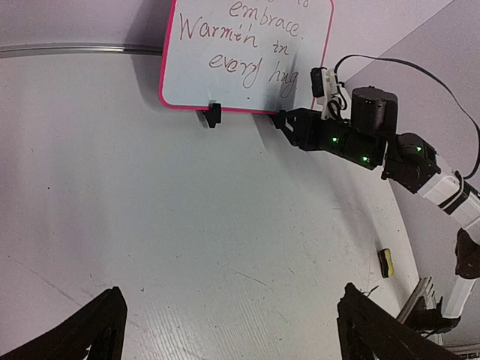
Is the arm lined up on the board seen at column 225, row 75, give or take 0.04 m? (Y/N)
N.
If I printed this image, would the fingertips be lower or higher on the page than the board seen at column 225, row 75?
Lower.
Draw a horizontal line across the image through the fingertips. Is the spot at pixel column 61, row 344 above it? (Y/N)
N.
